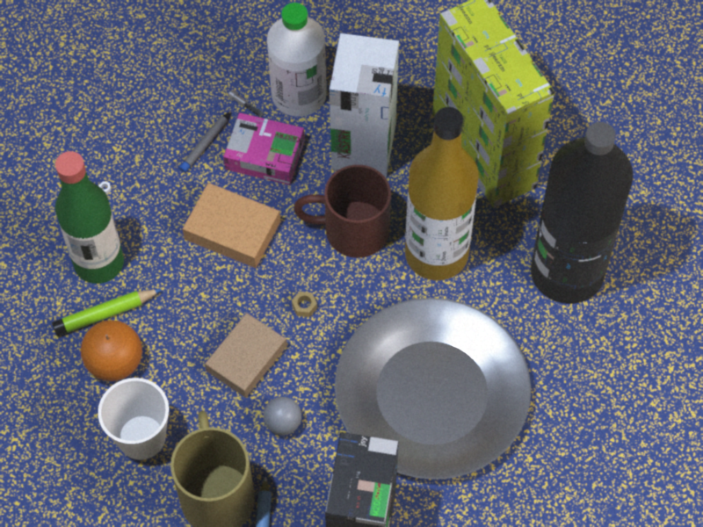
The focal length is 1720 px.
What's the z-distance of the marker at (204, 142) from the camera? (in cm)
approximately 210 centimetres
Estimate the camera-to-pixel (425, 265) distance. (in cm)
approximately 200 centimetres
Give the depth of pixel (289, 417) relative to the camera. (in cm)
approximately 191 centimetres
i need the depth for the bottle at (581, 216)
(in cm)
approximately 182 centimetres
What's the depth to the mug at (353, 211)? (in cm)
approximately 206 centimetres
